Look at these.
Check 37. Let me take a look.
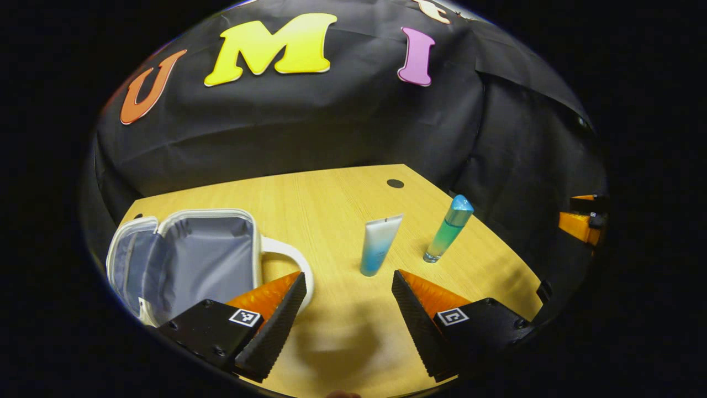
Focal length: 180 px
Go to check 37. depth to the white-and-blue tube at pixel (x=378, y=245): 20 cm.
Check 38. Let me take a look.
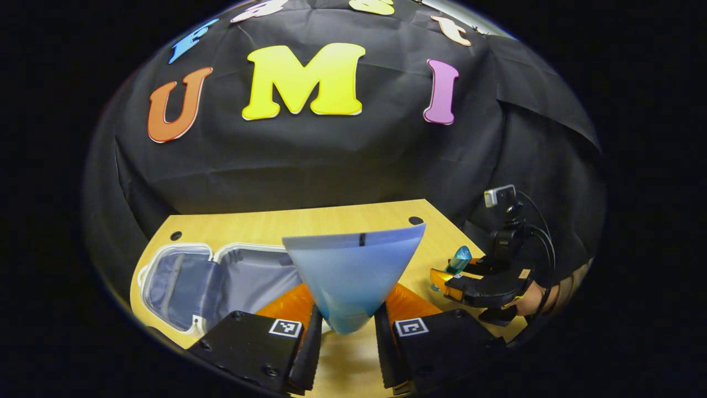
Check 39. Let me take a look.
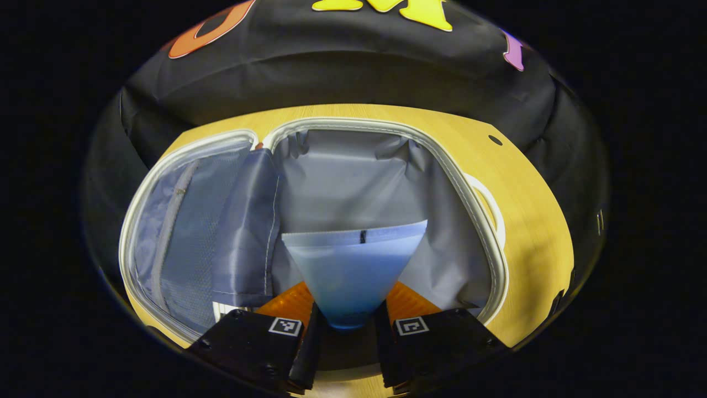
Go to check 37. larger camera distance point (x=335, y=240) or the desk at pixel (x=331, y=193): The desk at pixel (x=331, y=193).
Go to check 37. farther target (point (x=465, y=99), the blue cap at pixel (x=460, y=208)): Point (x=465, y=99).
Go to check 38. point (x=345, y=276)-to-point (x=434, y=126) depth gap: 44 cm.
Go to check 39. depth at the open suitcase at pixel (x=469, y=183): 14 cm.
